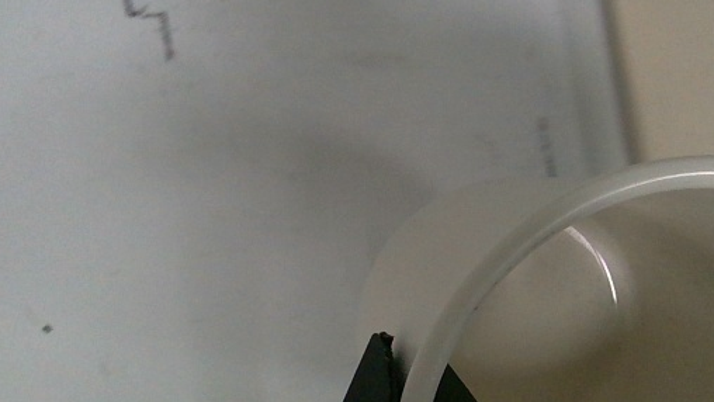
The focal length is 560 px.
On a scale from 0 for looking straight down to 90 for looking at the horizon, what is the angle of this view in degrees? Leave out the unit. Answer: 6
